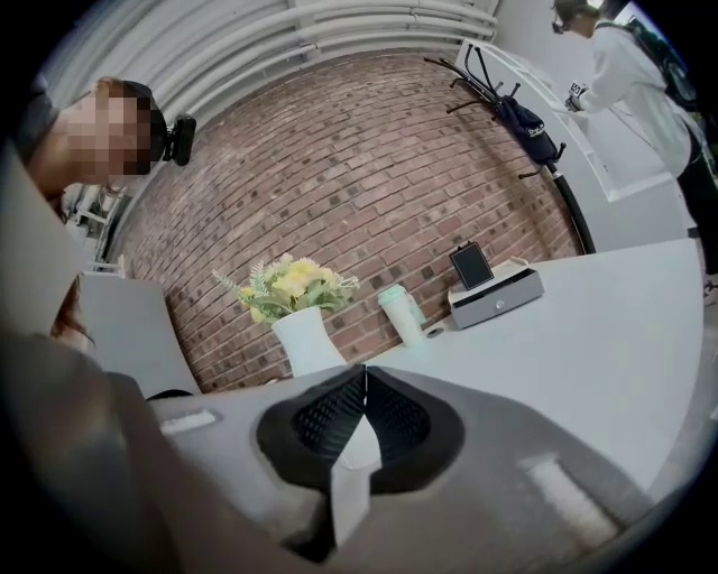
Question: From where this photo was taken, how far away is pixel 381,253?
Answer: Around 625 millimetres

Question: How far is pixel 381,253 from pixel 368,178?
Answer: Around 324 millimetres

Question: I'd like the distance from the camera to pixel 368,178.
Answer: Around 633 millimetres

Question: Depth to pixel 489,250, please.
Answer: Around 615 millimetres

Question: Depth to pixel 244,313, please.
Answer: Around 629 millimetres

